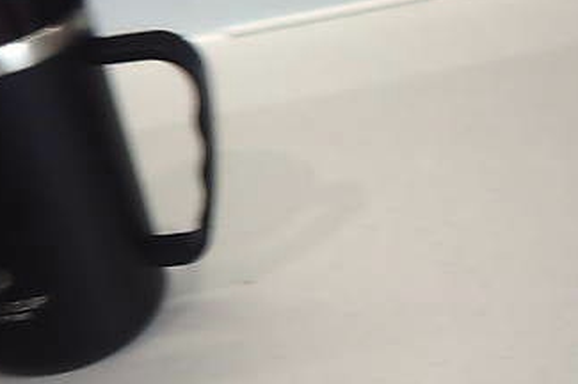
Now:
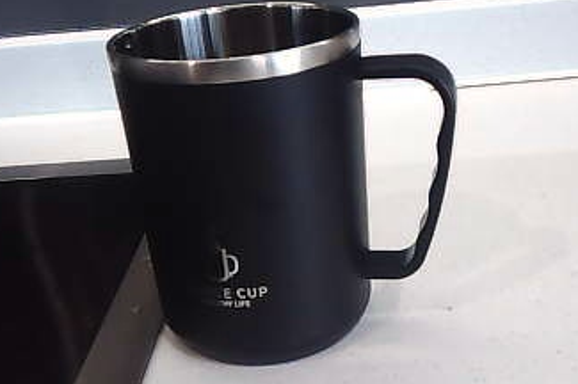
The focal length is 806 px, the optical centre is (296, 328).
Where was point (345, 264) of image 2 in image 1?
[129, 255]
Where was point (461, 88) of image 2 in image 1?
[259, 30]
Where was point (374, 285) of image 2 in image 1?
[168, 270]
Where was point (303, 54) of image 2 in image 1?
[30, 45]
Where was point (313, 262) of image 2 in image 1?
[92, 262]
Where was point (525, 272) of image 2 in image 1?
[323, 232]
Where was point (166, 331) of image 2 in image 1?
out of view
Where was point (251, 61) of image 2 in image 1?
out of view
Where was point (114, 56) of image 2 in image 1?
out of view
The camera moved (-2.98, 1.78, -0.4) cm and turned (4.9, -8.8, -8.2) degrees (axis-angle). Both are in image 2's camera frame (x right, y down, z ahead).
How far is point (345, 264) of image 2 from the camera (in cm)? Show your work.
In image 1: (129, 255)
Lens distortion: small
With the camera's turn undone = (129, 255) rotated by (-4.9, 8.8, 8.2) degrees = (262, 311)
Parallax in x = 262 − 345 = -83 px
Pixels from centre = 262 − 296 = -34 px
Depth = (focal length × move right − pixels from centre × move ahead) / parallax = (806 × (-2.98) − (-34) × (-0.4)) / (-83) = (-2401.88 − 13.6) / (-83) = -2415.48 / (-83) = 29.1 cm
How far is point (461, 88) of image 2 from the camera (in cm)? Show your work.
In image 1: (259, 30)
Lens distortion: small
With the camera's turn undone = (259, 30) rotated by (-4.9, 8.8, 8.2) degrees = (419, 110)
Parallax in x = 419 − 461 = -42 px
Pixels from centre = 419 − 296 = 123 px
Depth = (focal length × move right − pixels from centre × move ahead) / parallax = (806 × (-2.98) − 123 × (-0.4)) / (-42) = (-2401.88 − (-49.2)) / (-42) = -2352.68 / (-42) = 56.0 cm
